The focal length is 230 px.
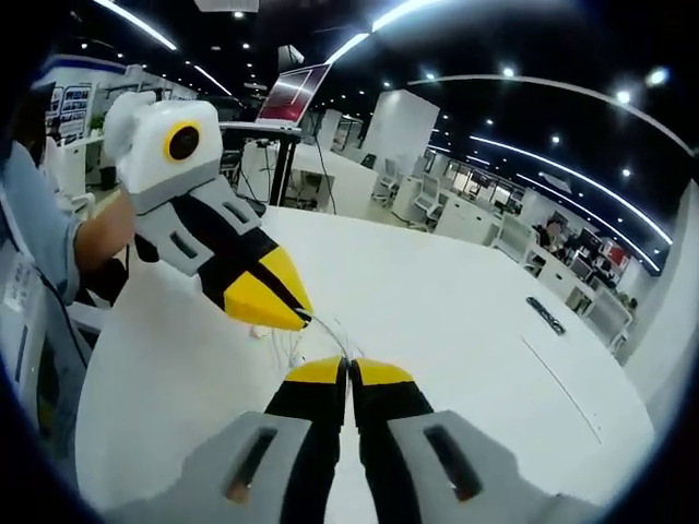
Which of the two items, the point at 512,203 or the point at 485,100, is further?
the point at 512,203

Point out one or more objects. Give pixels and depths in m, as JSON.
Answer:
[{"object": "wide white table", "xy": [437, 306], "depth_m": 0.331}]

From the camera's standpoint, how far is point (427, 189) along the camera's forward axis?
314.4 cm

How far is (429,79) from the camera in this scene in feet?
9.925

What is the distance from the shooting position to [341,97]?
15.415 feet

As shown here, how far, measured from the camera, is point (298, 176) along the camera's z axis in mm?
2428

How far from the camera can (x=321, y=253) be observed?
0.368 metres

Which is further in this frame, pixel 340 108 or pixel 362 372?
pixel 340 108

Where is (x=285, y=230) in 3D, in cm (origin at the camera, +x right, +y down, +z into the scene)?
(-11.3, -5.1, 40.2)

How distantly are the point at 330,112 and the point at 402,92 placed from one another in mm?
1864

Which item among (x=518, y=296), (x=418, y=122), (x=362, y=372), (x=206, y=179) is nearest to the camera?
(x=362, y=372)

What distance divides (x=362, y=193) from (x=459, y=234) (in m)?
1.308

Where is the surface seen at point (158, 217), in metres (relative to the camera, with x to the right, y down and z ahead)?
(-0.124, -0.027, 0.111)

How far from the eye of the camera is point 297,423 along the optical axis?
0.180 ft

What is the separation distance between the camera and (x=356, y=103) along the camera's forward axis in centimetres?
478.2

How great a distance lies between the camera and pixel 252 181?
170.1 cm

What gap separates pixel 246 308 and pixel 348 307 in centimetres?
16.9

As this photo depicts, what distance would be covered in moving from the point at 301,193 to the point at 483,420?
2611 millimetres
